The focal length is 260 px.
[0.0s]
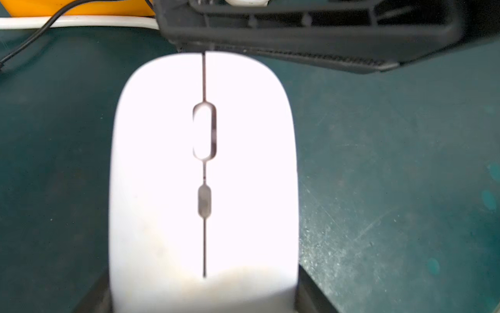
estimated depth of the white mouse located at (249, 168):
7.9 centimeters
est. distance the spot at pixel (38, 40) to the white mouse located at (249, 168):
19.6 centimeters
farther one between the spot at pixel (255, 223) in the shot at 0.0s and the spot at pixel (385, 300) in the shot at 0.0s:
the spot at pixel (385, 300) in the shot at 0.0s
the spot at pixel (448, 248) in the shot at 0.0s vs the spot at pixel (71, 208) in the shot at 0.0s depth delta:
9.4 centimeters
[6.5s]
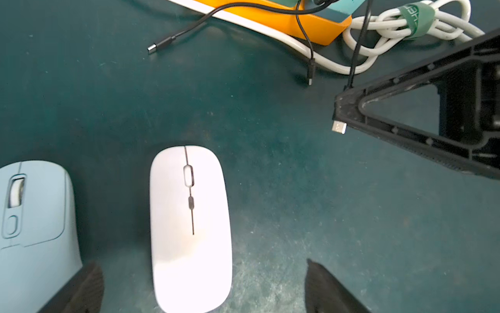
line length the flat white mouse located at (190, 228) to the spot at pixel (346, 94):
12.7 centimeters
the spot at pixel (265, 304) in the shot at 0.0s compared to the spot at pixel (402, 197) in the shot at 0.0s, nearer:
the spot at pixel (265, 304) in the shot at 0.0s
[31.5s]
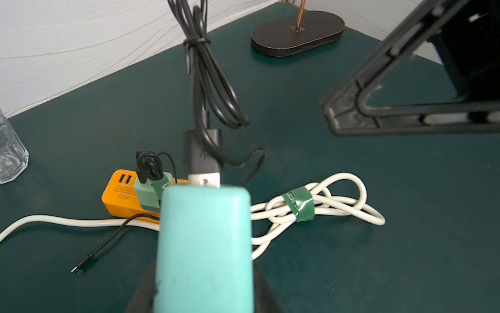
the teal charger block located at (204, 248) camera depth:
7.5 centimeters
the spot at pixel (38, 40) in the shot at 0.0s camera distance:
16.2 centimeters
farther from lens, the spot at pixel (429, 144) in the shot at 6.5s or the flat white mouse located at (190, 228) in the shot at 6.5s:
the flat white mouse located at (190, 228) in the shot at 6.5s
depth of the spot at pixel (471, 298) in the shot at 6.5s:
28.4 centimeters
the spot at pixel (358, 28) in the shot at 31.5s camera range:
68.7 centimeters
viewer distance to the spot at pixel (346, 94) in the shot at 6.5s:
16.4 centimeters
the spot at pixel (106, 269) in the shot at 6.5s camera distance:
17.6 centimeters
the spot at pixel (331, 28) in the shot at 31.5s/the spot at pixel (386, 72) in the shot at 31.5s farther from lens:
the spot at pixel (331, 28) in the shot at 31.5s
